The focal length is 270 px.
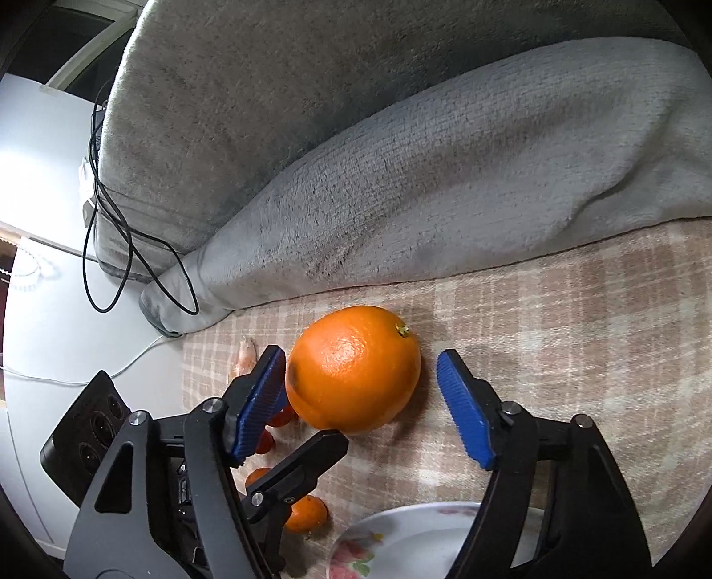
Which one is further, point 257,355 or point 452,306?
point 257,355

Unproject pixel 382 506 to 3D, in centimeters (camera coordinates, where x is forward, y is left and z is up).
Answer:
(13.1, -1.5, -14.4)

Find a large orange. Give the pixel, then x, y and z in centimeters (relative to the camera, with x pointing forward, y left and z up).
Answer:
(354, 368), at (10.6, 0.1, -3.5)

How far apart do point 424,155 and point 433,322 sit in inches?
3.46

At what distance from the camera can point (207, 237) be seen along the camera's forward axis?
0.795 feet

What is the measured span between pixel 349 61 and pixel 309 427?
8.89 inches

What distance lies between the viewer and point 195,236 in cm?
23.9

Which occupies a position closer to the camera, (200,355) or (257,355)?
(257,355)

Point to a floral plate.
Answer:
[414, 535]

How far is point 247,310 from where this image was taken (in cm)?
27.7

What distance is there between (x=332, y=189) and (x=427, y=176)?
0.05m

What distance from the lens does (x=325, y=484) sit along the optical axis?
16.2 centimetres

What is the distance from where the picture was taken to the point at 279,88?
97mm

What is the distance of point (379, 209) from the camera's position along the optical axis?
130mm

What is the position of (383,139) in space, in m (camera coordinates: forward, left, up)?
(0.106, -0.011, 0.061)

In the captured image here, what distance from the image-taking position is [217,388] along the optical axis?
29.3 centimetres

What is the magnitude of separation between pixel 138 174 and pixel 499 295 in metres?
0.24

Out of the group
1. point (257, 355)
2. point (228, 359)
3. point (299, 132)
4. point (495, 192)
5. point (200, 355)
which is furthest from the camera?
point (200, 355)

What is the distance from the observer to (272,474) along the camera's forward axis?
9.2 centimetres
